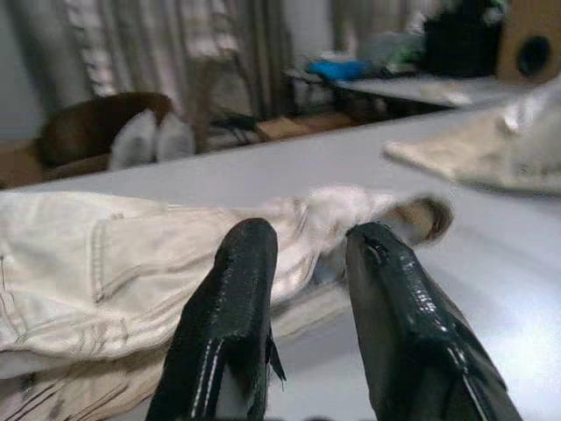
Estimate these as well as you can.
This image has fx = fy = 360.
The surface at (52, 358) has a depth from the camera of 0.199 metres.
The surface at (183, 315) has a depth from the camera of 0.065 metres.
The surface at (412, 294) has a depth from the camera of 0.066 metres.
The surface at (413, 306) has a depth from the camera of 0.064 metres.
